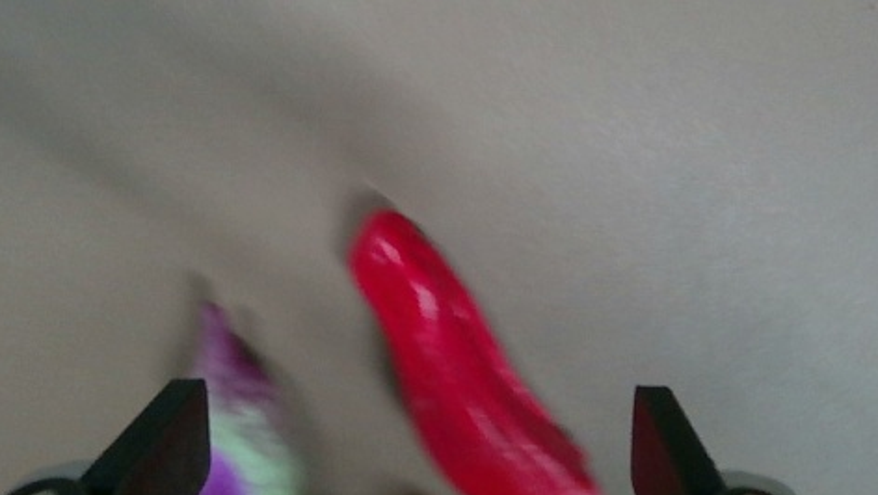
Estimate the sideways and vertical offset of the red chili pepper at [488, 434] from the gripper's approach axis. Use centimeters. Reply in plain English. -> To center the red chili pepper at [488, 434] on the tool axis, the gripper moves 1.7 centimeters right and 3.6 centimeters down.
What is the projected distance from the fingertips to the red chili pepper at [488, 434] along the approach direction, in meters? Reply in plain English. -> Counting only the direction the gripper points, the red chili pepper at [488, 434] is ahead of the jaw tips by 0.071 meters.
